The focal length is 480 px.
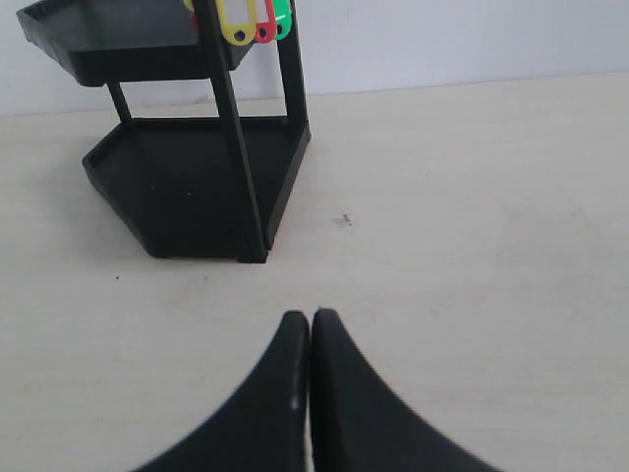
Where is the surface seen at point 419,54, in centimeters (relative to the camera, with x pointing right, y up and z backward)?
(13.9, 21.1, -63.9)

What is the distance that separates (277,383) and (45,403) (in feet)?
0.99

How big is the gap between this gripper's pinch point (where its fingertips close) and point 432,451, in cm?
5.9

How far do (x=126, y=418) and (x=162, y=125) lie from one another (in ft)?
1.29

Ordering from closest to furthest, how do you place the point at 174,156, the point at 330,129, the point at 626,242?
the point at 626,242 < the point at 174,156 < the point at 330,129

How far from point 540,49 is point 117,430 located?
62.6 cm

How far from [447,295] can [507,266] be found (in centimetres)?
5.7

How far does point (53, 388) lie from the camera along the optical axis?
0.32m

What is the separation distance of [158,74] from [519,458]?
0.31 metres

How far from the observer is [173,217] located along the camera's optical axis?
0.44m

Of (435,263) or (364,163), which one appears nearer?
(435,263)

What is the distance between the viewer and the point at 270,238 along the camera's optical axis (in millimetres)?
407

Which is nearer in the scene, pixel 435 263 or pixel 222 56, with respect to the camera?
pixel 222 56

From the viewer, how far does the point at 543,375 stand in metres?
0.30

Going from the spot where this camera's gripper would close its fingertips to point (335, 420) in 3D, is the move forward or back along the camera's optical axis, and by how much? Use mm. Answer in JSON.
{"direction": "back", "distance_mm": 48}

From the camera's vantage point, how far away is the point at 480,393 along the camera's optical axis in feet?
0.95

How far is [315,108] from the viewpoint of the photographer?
65.0 centimetres

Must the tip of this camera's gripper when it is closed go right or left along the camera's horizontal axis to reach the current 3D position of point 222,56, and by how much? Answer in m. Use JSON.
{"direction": "left", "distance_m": 0.056}

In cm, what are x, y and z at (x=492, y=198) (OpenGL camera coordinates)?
(16.5, 1.6, -44.7)

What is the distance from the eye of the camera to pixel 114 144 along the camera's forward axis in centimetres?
57.6

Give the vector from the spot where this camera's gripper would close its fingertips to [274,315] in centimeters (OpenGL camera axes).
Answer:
(-2.8, -4.2, -23.7)

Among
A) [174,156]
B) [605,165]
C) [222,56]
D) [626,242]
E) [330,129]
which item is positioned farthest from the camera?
[330,129]

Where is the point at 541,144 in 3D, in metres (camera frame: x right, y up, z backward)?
(0.241, 0.075, -0.516)

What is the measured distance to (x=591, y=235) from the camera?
1.288 ft

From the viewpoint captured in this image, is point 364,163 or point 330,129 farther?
point 330,129

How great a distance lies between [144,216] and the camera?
0.45 metres

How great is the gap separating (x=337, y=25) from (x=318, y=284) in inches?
15.26
